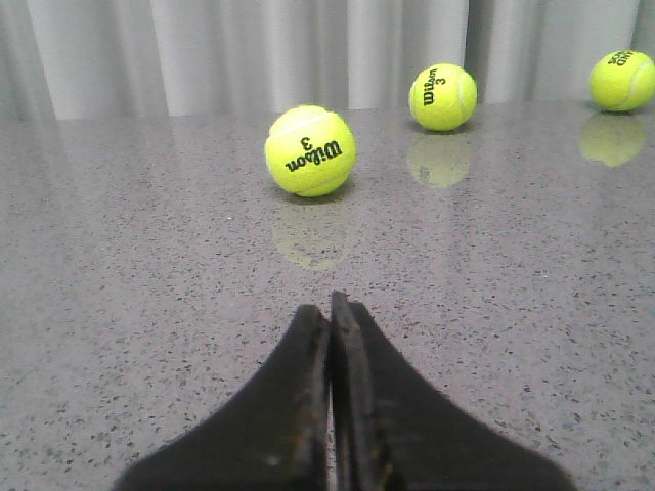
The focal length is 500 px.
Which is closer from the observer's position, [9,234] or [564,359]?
[564,359]

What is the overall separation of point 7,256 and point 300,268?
192mm

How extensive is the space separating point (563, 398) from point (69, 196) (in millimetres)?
386

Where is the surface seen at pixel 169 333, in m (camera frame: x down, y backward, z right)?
(0.054, -0.244, -0.077)

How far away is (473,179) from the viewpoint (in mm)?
410

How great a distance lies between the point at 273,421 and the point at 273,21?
0.601 m

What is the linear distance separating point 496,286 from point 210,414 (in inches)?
6.25

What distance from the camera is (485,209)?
1.170 feet

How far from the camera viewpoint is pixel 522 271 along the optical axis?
281 millimetres

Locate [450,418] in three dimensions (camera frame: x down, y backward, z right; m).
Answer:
(0.028, -0.072, 0.017)

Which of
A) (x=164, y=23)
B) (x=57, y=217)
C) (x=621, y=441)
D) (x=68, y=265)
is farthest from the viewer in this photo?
(x=164, y=23)

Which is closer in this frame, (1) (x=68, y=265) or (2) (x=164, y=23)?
(1) (x=68, y=265)

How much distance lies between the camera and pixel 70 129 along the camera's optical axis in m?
0.615

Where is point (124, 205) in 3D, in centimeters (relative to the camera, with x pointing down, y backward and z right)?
(-1.4, -39.5, -16.0)

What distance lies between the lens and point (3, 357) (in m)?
0.234

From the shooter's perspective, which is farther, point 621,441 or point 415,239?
point 415,239

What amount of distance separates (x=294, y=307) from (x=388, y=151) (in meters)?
0.264

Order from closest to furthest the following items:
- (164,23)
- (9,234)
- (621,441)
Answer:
1. (621,441)
2. (9,234)
3. (164,23)

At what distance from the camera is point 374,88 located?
0.649 m

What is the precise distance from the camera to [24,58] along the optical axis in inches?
24.46

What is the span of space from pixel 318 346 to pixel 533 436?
12.4cm

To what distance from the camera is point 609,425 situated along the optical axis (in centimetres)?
18.5

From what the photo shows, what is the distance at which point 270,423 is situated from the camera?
0.229ft
